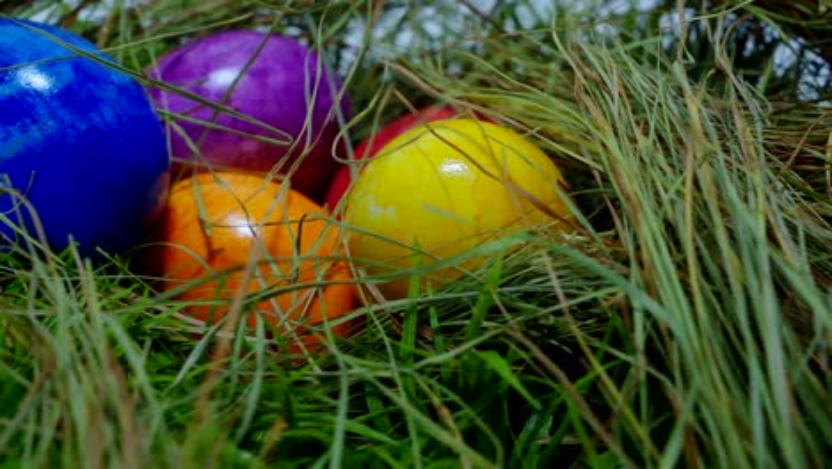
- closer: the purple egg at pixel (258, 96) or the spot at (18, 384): spot at (18, 384)
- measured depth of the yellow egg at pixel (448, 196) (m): 0.352
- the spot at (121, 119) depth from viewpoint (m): 0.356
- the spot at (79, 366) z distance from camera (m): 0.284
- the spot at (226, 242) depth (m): 0.362
